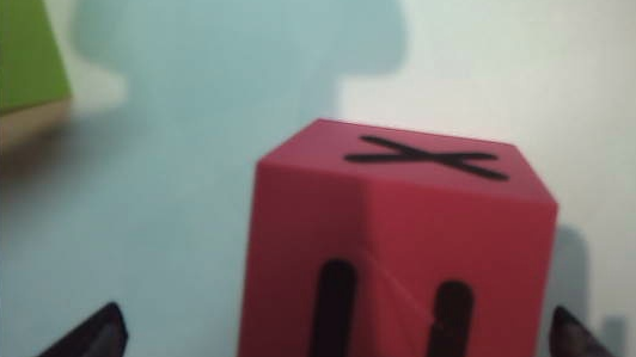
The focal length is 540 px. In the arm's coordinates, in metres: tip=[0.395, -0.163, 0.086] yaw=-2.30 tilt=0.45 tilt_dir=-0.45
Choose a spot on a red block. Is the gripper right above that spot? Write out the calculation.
Red block: pixel (393, 262)
Where the gripper would land: (333, 326)
Gap right in the image ≈ 0.011 m
Gap up in the image ≈ 0.014 m
Image right, in the arm's axes = (cos(yaw), sin(yaw)) = (cos(-2.30), sin(-2.30)) = (-0.666, -0.746)
Image up, in the arm's axes = (-sin(yaw), cos(yaw)) = (0.746, -0.666)
Move = gap right · image right + gap up · image up = 0.011 · (-0.666, -0.746) + 0.014 · (0.746, -0.666) = (0.003, -0.018) m
New position = tip + move = (0.395, -0.163) + (0.003, -0.018) = (0.398, -0.181) m
Length of the move = √(0.003² + (-0.018)²) = 0.018 m
Lined up (within 0.02 m)? 0.018 < 0.02, so yes
